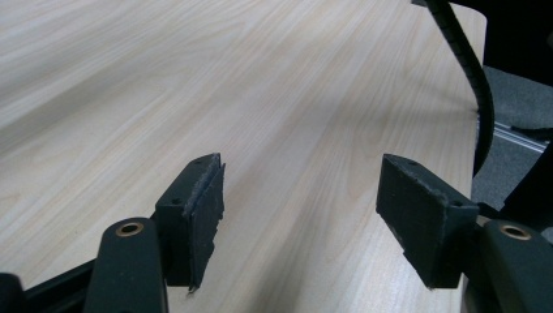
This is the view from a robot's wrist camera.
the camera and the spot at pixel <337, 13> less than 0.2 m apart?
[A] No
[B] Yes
[A]
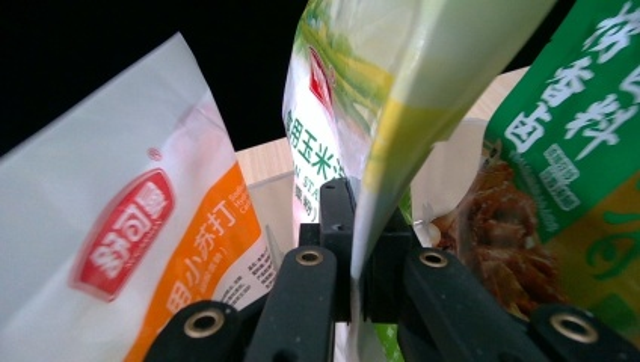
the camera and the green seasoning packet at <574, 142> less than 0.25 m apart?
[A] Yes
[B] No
[A]
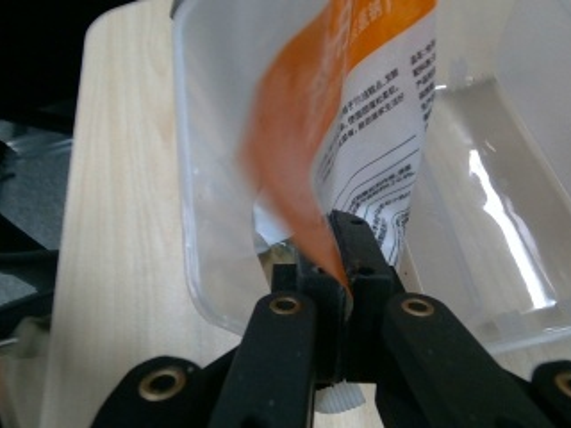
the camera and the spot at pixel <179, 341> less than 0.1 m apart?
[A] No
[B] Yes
[A]
